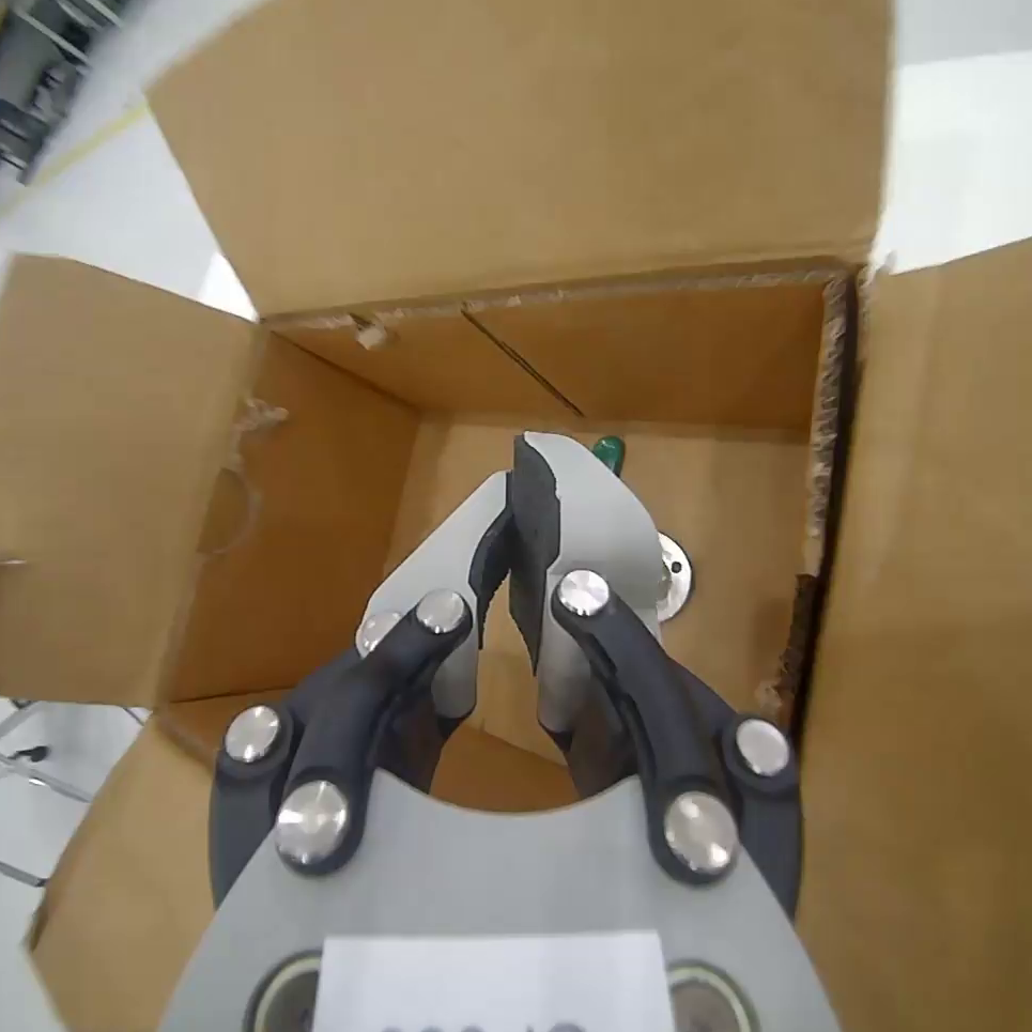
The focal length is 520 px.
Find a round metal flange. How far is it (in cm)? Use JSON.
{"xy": [678, 579], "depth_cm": 29.3}
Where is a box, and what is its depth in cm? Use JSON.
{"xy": [544, 179], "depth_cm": 18.4}
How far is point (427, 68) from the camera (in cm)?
17.9
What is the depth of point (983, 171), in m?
0.264
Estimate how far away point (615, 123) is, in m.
0.161
